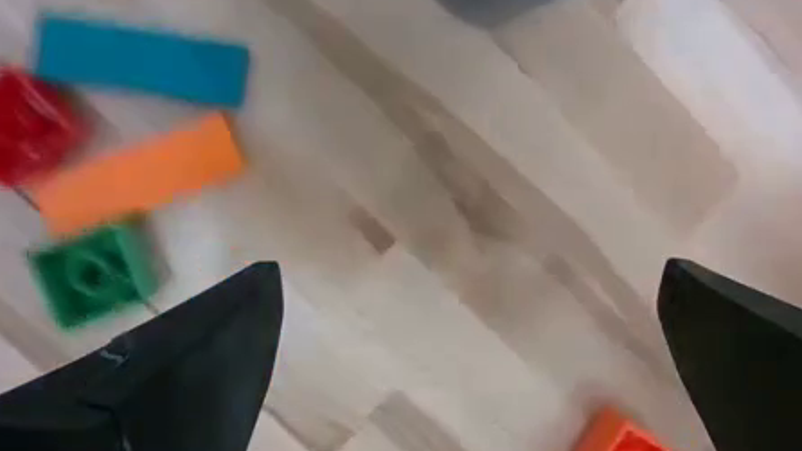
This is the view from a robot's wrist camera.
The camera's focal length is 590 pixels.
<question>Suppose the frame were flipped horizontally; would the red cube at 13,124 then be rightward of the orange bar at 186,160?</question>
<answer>Yes</answer>
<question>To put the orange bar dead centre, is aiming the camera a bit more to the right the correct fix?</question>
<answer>No</answer>
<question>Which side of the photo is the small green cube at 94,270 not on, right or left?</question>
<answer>Right</answer>
